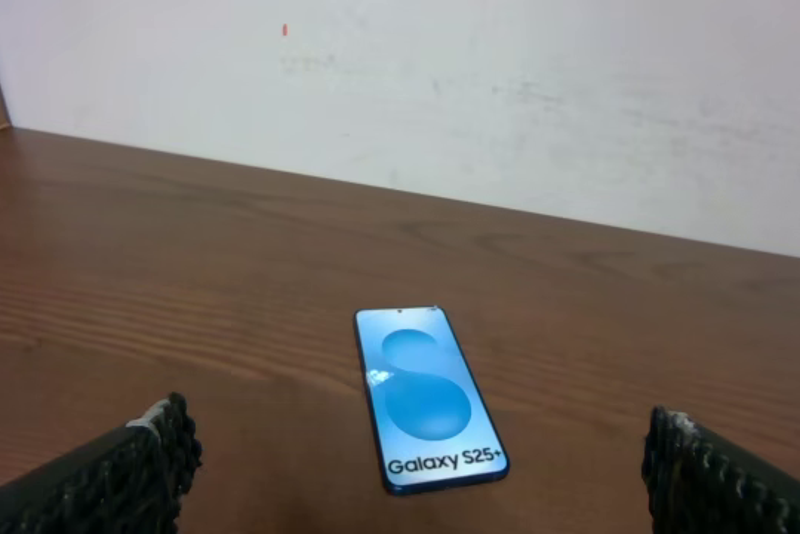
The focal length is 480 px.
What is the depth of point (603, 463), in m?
0.303
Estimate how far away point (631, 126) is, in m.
0.563
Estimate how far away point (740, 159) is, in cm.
57.6
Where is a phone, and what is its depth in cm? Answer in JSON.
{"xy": [439, 444], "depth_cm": 28.6}
